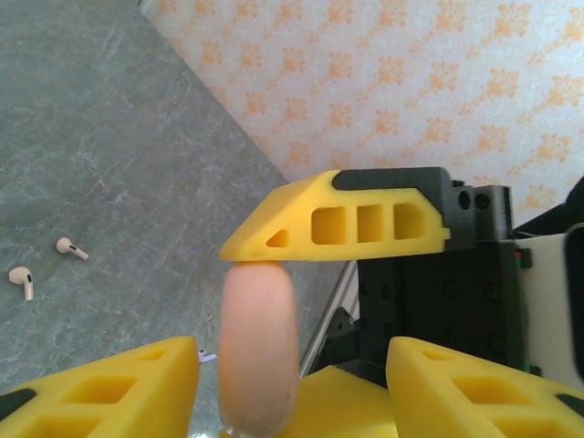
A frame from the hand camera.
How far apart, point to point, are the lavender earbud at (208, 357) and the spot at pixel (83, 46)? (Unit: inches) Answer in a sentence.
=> The distance of the lavender earbud at (208, 357) from the spot at pixel (83, 46) is about 20.0 in.
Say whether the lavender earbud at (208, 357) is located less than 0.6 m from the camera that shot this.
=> yes
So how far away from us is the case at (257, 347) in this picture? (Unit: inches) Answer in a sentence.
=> From the lens, the case at (257, 347) is about 3.2 in away.
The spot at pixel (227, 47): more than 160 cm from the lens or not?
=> no
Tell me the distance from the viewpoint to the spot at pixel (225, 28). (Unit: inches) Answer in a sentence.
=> Looking through the camera, the spot at pixel (225, 28) is about 28.7 in away.
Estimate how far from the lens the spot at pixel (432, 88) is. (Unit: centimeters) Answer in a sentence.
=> Looking through the camera, the spot at pixel (432, 88) is about 63.9 cm away.
